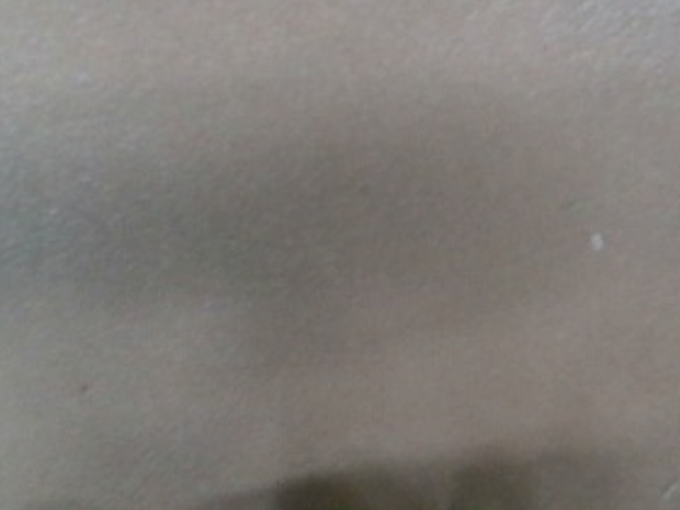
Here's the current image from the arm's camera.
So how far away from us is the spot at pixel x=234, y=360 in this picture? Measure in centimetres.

14.9

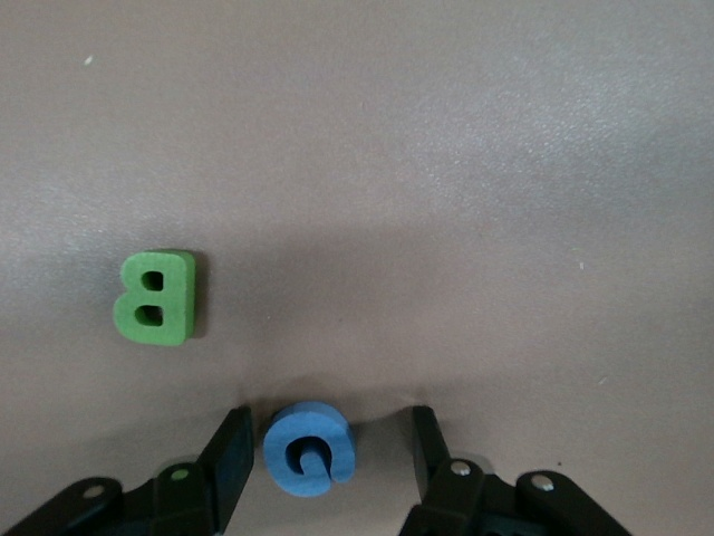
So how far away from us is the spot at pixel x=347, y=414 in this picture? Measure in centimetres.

15.3

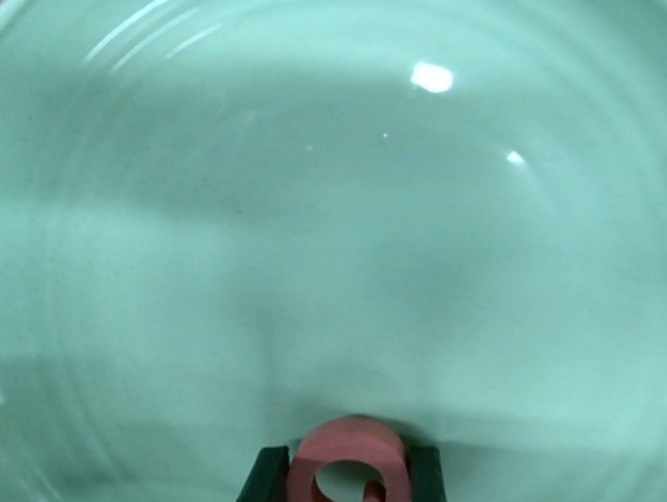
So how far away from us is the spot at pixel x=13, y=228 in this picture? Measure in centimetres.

15.0

